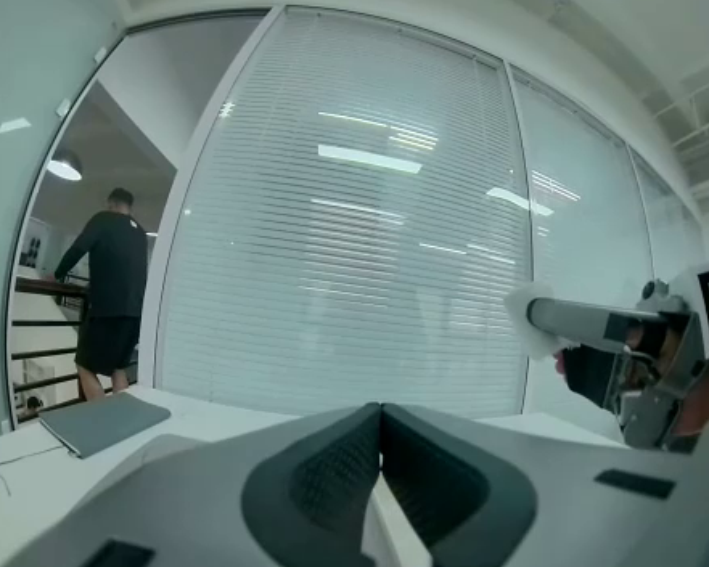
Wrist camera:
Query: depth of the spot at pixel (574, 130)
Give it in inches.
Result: Estimated at 32.1 in.
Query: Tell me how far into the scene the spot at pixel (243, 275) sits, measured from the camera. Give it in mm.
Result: I'd estimate 589 mm.
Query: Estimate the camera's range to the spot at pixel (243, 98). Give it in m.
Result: I'd say 0.643 m.
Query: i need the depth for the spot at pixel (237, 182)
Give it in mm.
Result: It's 612 mm away.
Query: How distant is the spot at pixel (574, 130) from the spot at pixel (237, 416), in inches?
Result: About 69.4 in.
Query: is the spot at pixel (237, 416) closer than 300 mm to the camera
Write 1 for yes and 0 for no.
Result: 0
